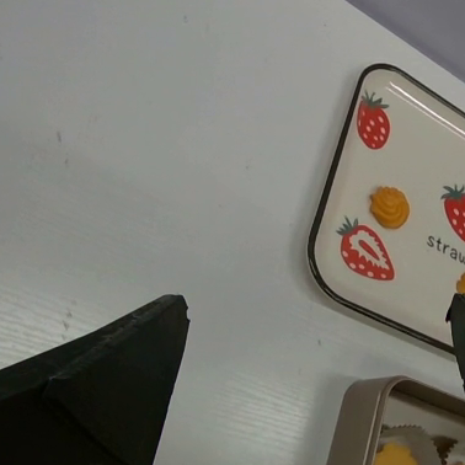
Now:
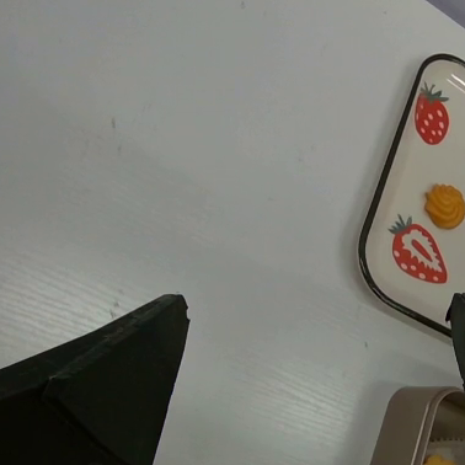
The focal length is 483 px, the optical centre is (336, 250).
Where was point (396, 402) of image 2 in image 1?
[351, 395]
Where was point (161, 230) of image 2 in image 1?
[112, 240]
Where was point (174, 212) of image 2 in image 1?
[124, 222]
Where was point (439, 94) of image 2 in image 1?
[380, 101]
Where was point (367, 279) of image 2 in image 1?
[317, 280]
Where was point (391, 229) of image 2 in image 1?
[339, 231]
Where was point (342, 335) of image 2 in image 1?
[296, 334]
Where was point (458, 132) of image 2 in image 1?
[399, 136]
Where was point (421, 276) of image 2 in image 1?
[369, 274]
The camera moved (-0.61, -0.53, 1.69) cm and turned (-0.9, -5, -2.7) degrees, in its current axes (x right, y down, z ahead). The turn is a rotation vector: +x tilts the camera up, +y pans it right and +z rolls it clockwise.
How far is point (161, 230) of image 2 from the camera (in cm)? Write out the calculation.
Same point in image 1: (112, 240)
Lens distortion: small
With the camera's turn undone = (112, 240) rotated by (0.9, 5, 2.7) degrees = (162, 224)
Parallax in y = 224 − 230 = -6 px, too small to triangulate
Estimated depth ≈ 32.7 cm
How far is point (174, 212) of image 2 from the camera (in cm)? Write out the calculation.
Same point in image 1: (124, 222)
Lens distortion: small
With the camera's turn undone = (124, 222) rotated by (0.9, 5, 2.7) degrees = (174, 207)
Parallax in y = 207 − 212 = -5 px, too small to triangulate
Estimated depth ≈ 33.4 cm
